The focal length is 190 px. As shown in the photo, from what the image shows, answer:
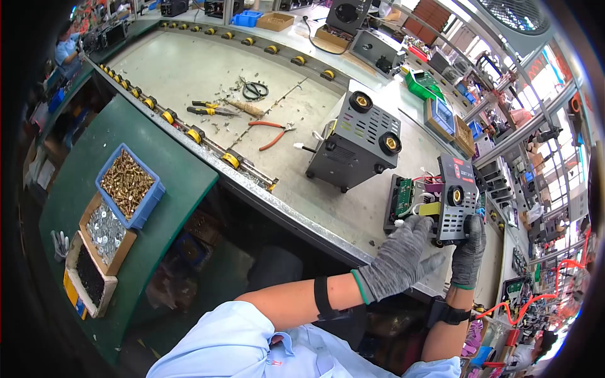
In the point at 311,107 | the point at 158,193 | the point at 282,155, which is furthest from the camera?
the point at 311,107

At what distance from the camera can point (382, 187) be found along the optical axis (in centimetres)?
51.2

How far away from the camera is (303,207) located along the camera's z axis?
1.440 ft

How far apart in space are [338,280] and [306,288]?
0.175 ft

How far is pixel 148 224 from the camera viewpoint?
1.040 feet

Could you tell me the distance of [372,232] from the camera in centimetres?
45.8

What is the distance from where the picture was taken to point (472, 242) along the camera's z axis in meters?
0.257

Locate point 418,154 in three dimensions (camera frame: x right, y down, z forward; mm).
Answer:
(405, -130, 624)

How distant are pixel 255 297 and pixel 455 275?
393mm

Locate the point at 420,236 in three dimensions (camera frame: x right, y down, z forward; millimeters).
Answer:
(176, 75, 265)

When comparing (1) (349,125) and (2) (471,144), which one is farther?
(2) (471,144)

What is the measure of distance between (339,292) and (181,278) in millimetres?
935

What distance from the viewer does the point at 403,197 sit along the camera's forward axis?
0.440 meters

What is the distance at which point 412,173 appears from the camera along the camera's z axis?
1.903ft

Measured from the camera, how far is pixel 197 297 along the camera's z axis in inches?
33.04

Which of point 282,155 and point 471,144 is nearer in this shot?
point 282,155

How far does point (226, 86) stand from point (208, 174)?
0.425m

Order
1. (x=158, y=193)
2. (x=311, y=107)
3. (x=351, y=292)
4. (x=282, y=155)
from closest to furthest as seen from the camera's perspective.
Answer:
(x=351, y=292) < (x=158, y=193) < (x=282, y=155) < (x=311, y=107)

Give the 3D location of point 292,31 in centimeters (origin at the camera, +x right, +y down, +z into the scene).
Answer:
(-8.8, -84.9, 77.5)

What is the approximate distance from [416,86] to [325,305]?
991mm

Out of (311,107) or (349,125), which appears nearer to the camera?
(349,125)

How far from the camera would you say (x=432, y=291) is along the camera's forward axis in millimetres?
424

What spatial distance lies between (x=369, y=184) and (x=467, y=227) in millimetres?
282
